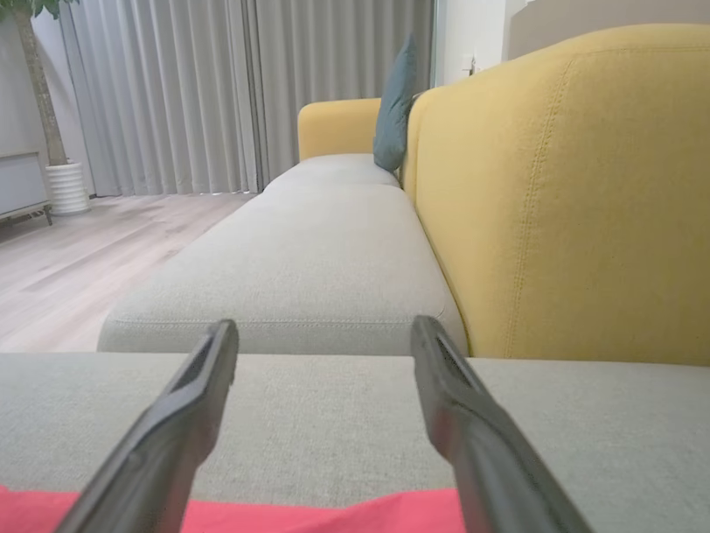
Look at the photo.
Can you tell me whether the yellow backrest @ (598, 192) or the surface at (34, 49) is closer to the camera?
yellow backrest @ (598, 192)
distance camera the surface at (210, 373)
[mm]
88
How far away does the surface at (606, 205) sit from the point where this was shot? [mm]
471
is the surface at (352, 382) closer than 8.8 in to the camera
No.
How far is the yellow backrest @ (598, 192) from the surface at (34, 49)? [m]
3.710
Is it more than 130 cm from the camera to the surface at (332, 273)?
No.
